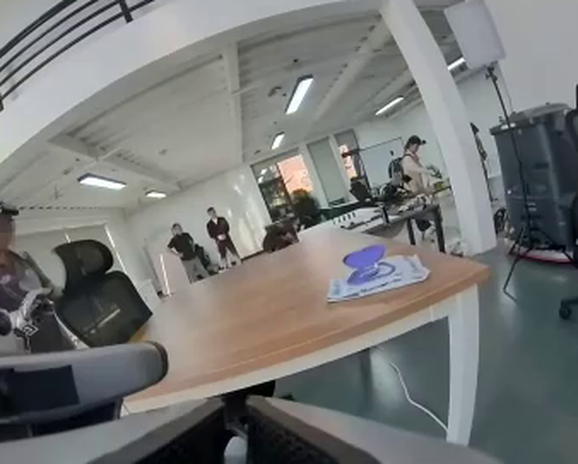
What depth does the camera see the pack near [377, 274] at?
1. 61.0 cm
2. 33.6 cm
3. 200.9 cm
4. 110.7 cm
1. 61.0 cm
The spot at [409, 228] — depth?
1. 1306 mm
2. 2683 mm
2. 2683 mm
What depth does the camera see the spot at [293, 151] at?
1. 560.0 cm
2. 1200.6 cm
1. 560.0 cm
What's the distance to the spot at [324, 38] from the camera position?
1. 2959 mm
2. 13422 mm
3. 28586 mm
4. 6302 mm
1. 2959 mm
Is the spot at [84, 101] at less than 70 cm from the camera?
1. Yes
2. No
2. No
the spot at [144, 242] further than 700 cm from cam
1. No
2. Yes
1. No
